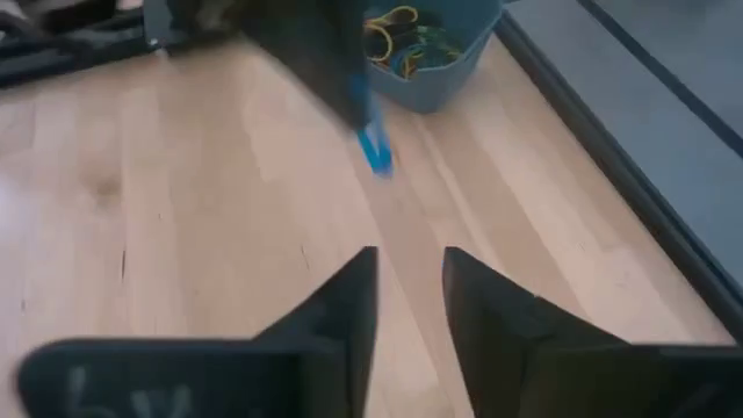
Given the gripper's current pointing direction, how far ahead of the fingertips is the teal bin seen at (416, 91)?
Roughly 12.4 inches.

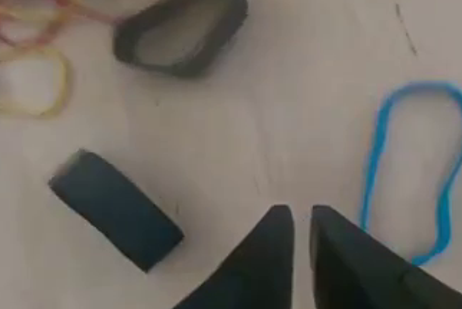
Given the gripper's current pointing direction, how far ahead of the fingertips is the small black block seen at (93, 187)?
Roughly 2.3 inches.

